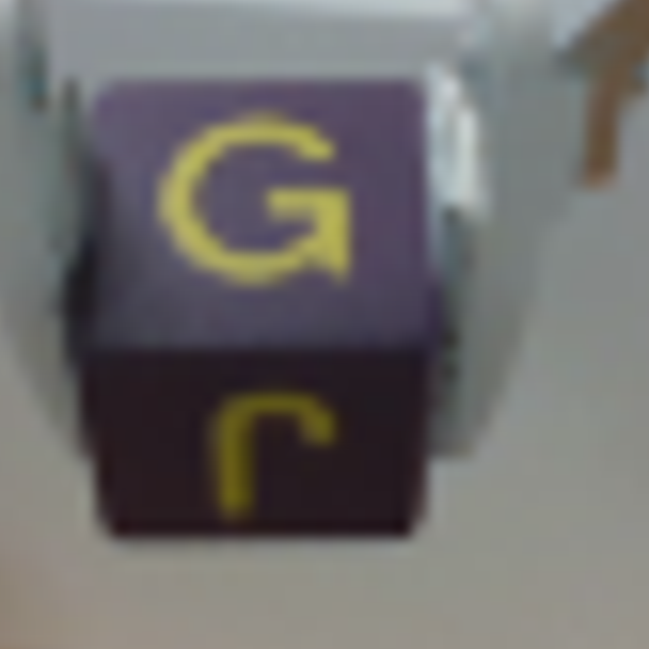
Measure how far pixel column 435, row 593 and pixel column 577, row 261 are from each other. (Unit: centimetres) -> 12.9 centimetres
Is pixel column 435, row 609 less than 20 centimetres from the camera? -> no
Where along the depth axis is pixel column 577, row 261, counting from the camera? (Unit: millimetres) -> 450 millimetres
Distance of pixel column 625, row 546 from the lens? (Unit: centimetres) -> 49.3 centimetres
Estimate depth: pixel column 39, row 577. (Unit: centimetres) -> 56.2 centimetres
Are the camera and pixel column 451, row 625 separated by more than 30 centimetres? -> yes
